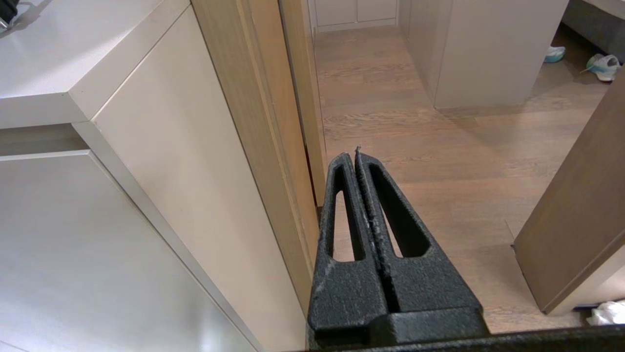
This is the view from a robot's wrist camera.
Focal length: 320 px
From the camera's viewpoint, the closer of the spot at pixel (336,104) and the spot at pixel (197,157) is the spot at pixel (197,157).
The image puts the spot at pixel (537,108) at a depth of 1.50 m.
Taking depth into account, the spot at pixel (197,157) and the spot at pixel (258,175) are 0.13 m apart.
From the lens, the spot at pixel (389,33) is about 2.17 m away.
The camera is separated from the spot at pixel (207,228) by 0.29 m.
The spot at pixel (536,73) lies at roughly 1.38 m from the camera.
